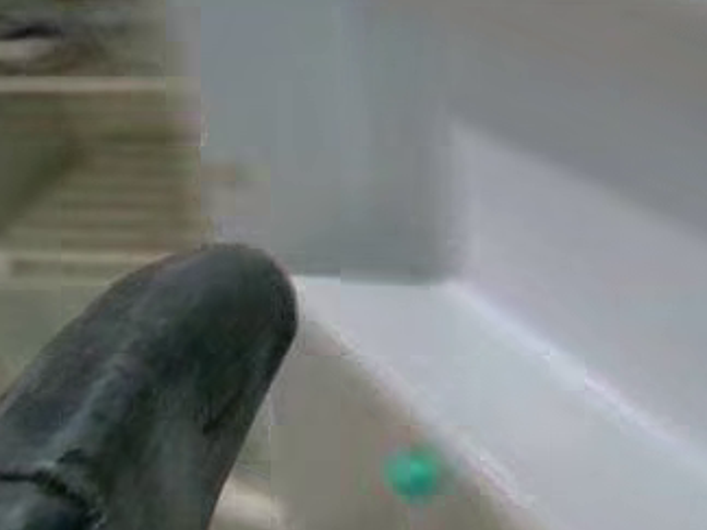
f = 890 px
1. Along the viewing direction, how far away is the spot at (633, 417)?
Roughly 12.7in from the viewpoint.
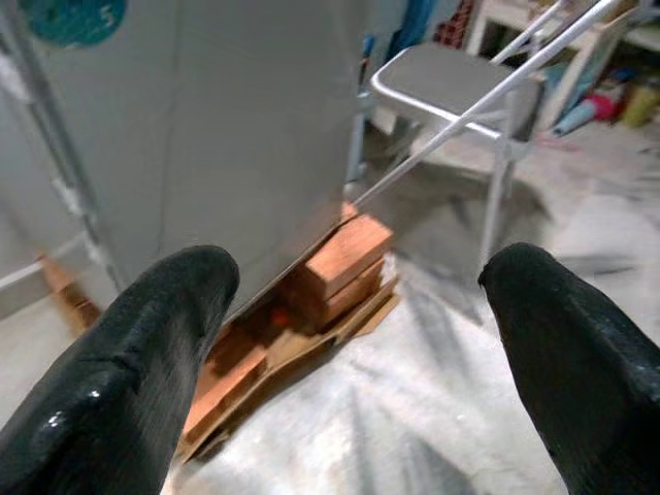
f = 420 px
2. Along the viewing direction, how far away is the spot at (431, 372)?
Roughly 34.9in from the viewpoint.
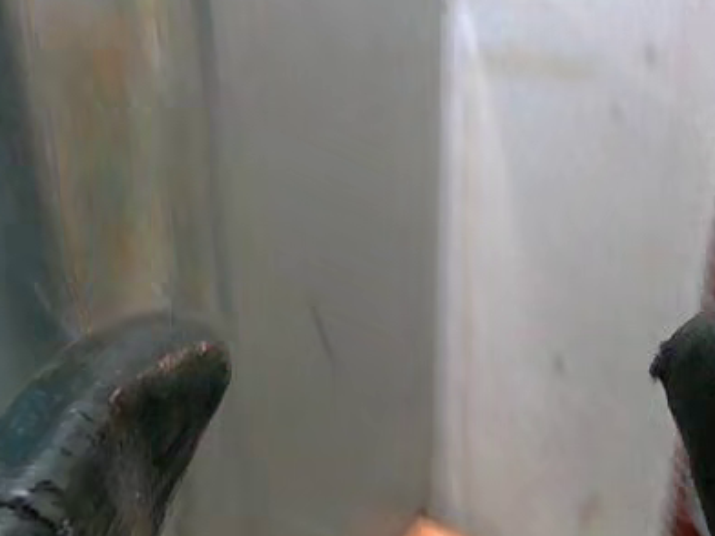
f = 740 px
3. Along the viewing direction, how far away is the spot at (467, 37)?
Roughly 32.6in from the viewpoint.
